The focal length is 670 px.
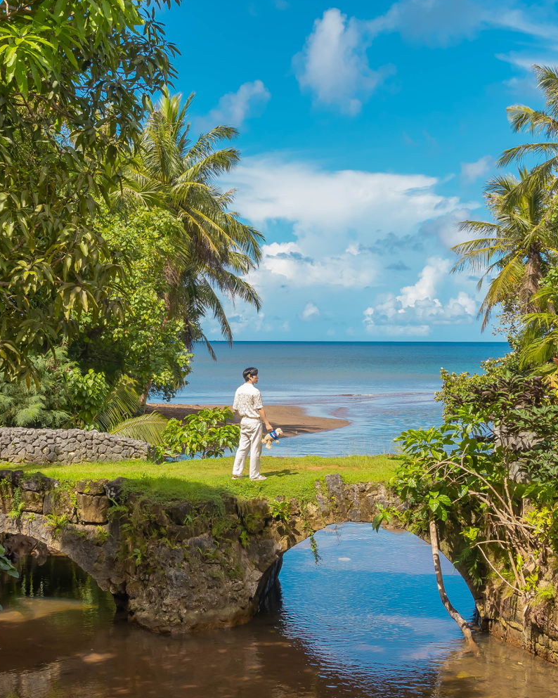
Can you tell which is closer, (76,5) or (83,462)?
(76,5)

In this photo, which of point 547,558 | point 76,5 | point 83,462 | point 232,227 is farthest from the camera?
point 232,227

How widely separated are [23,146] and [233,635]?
776 cm

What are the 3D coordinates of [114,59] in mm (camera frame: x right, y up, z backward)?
(-1438, 2537, -5943)

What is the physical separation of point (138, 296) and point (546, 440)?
11407mm

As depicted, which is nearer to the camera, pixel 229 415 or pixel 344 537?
pixel 229 415

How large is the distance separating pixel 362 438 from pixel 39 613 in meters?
18.1

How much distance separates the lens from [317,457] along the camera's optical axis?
13693mm

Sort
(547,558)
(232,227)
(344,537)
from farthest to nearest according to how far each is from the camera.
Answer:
(232,227) > (344,537) > (547,558)

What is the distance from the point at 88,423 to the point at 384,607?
831 cm

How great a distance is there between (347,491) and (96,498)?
4092mm

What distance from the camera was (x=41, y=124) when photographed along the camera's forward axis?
23.4 feet

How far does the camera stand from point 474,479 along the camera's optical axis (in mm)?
10110

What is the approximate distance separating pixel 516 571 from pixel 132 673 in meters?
5.62

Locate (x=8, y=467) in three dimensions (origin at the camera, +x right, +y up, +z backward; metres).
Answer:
(-5.11, -2.23, -12.71)

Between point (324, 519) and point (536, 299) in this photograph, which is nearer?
point (324, 519)

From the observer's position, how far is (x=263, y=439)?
422 inches

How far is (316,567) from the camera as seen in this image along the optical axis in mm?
14791

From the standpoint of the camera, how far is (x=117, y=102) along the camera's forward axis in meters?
6.28

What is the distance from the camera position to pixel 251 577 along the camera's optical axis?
10830 millimetres

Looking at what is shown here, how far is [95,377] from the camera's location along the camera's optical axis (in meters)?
16.2

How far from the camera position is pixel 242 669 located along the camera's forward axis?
948 centimetres

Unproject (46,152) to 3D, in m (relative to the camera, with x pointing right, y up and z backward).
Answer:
(-2.27, 1.92, -6.62)
